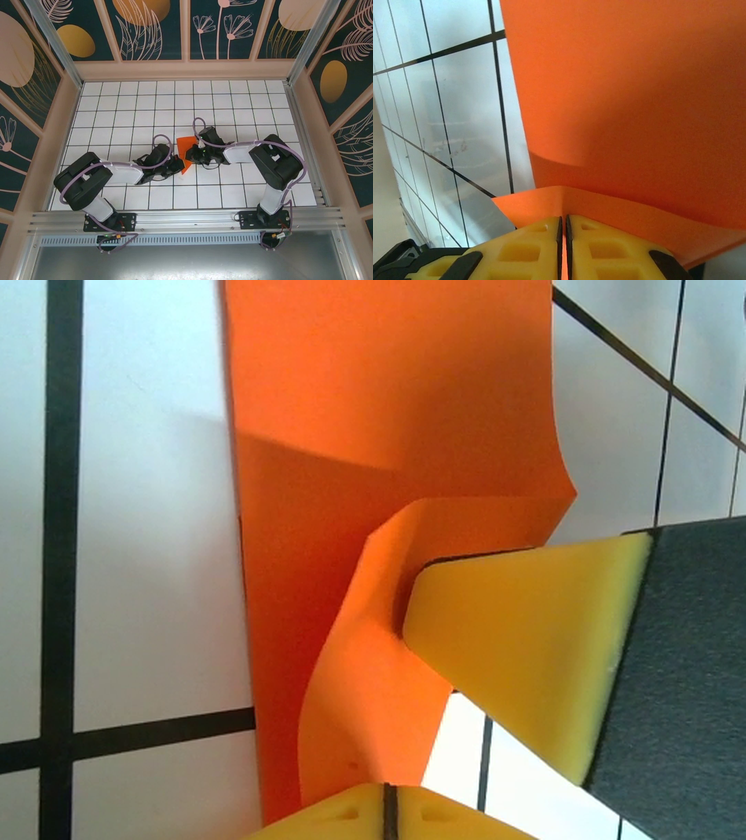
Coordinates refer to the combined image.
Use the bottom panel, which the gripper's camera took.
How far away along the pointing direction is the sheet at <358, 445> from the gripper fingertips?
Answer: 3.5 cm
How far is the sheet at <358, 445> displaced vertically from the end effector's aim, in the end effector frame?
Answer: 5.5 cm up
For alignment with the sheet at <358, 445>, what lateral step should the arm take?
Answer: 0.6 cm left
